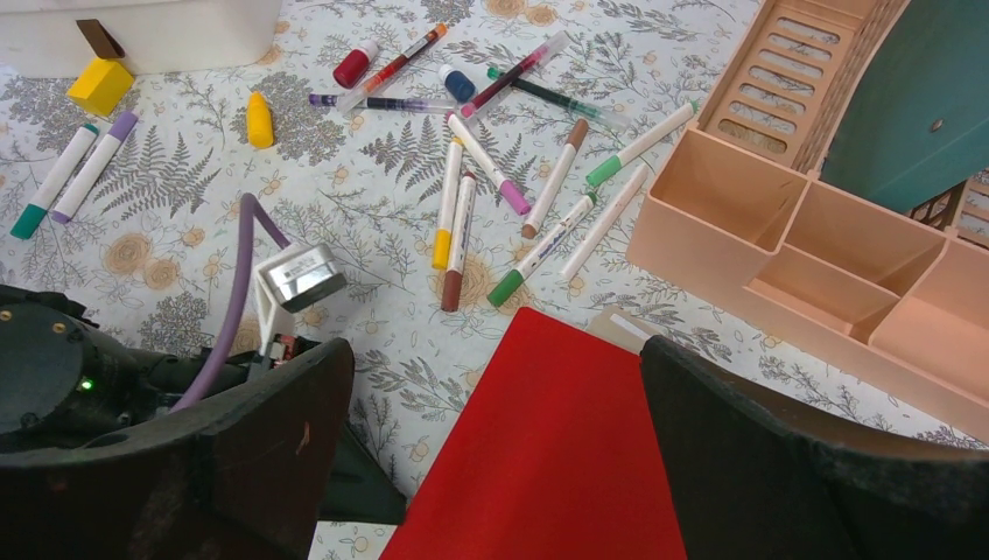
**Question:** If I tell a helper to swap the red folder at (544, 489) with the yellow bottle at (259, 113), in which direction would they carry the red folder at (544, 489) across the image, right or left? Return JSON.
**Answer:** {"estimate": "left"}

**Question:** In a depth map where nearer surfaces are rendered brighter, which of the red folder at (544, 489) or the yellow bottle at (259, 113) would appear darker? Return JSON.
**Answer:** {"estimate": "the yellow bottle"}

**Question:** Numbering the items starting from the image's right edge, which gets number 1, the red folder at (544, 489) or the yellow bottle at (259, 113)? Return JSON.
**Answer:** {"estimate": "the red folder"}

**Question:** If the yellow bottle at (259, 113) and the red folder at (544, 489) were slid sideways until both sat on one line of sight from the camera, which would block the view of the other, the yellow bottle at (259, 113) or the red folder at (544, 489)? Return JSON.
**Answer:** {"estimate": "the red folder"}

